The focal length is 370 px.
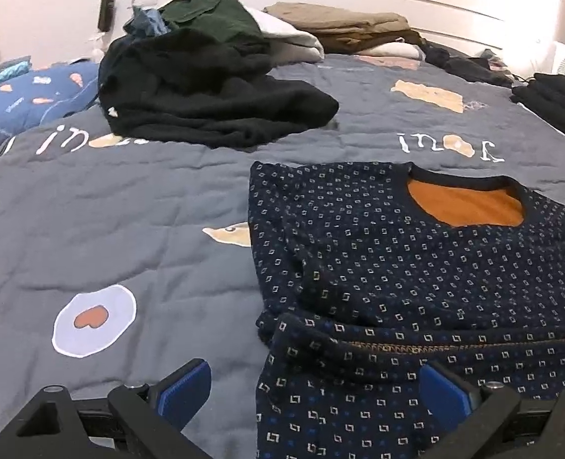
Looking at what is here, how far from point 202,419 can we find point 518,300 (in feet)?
0.748

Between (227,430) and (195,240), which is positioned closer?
(227,430)

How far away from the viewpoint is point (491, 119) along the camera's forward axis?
72.5 centimetres

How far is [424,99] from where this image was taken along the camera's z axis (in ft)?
2.695

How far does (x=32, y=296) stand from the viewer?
0.833 feet

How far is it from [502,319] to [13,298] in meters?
0.371

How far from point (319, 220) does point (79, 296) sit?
209mm

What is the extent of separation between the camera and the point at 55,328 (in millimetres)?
228

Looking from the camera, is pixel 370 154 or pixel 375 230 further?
pixel 370 154

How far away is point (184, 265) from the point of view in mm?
288

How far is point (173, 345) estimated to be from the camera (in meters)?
0.223

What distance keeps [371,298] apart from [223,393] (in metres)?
0.108

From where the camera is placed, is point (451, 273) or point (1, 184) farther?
point (1, 184)

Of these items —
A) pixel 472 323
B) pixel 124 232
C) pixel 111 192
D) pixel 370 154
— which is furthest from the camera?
pixel 370 154

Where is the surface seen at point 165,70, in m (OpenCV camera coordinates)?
(-0.213, -0.290, 0.613)

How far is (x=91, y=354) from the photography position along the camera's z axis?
0.691 feet

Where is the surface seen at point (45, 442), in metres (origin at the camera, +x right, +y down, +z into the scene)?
(-0.052, 0.042, 0.058)

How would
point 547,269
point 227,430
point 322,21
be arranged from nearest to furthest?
1. point 227,430
2. point 547,269
3. point 322,21

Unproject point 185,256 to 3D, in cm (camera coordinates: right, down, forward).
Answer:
(-7.9, 2.0, 29.6)

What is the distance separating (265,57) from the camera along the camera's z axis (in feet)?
2.355

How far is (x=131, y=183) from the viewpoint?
1.326ft

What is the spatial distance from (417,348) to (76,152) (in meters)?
0.520

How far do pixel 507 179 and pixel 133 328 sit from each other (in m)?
0.441
